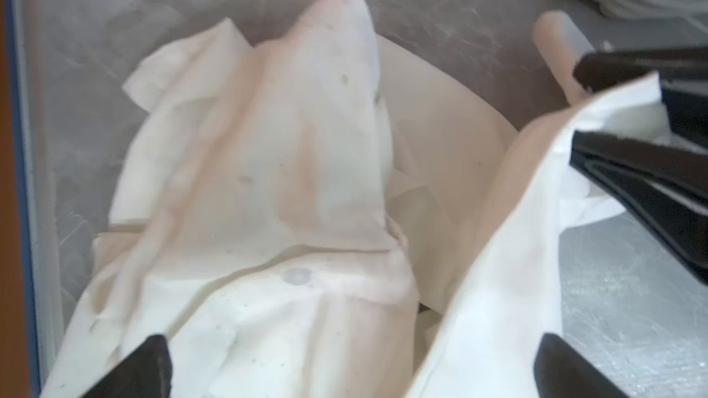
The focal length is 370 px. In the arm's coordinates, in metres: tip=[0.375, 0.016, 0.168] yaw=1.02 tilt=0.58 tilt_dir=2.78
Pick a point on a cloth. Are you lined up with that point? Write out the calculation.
Cloth: at (328, 189)
Where the gripper would land: (370, 290)
Offset right in the image: about -0.015 m
Offset up in the image: about 0.039 m
Image right, in the arm's axes = (cos(yaw), sin(yaw)) = (cos(1.02), sin(1.02)) = (0.523, 0.852)
Image up, in the arm's axes = (-sin(yaw), cos(yaw)) = (-0.852, 0.523)
Move = offset right * image right + offset up * image up = -0.015 * (0.523, 0.852) + 0.039 * (-0.852, 0.523) = (-0.041, 0.008) m
New position = tip + move = (0.375, 0.016) + (-0.041, 0.008) = (0.334, 0.024) m
Length of the move = sqrt((-0.041)^2 + 0.008^2) = 0.042 m
Lined up (within 0.02 m)? 0.042 >= 0.02, so no
